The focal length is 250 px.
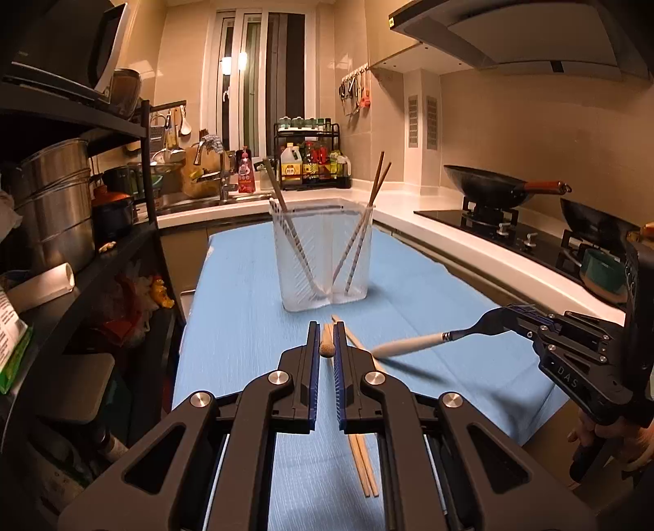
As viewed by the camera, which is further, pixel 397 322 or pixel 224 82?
pixel 224 82

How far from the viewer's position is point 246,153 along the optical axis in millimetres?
1329

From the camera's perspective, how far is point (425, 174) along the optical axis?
3.872 ft

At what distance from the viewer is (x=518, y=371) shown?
0.23 metres

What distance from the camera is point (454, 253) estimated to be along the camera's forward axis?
540mm

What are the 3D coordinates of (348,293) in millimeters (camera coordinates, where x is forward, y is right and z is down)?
(404, 34, 45)

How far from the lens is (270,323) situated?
1.161ft

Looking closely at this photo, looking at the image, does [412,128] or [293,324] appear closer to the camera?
[293,324]

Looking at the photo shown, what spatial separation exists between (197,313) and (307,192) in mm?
1030

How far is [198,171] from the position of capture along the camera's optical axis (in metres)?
1.12

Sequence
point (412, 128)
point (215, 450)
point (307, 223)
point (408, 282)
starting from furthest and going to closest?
point (412, 128) > point (408, 282) > point (307, 223) > point (215, 450)

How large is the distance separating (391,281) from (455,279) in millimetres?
142

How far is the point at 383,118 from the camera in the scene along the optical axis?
1.13 metres

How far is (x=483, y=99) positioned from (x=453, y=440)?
1304 mm

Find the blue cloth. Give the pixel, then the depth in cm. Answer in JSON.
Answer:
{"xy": [245, 327], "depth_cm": 34.1}

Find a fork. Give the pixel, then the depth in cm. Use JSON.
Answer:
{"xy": [433, 341], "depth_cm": 22.7}

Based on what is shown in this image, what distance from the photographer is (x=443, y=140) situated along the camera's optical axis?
1.13 metres

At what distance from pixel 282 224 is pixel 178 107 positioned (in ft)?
4.75

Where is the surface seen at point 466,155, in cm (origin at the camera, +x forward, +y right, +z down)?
(101.4, 67.9, -54.2)
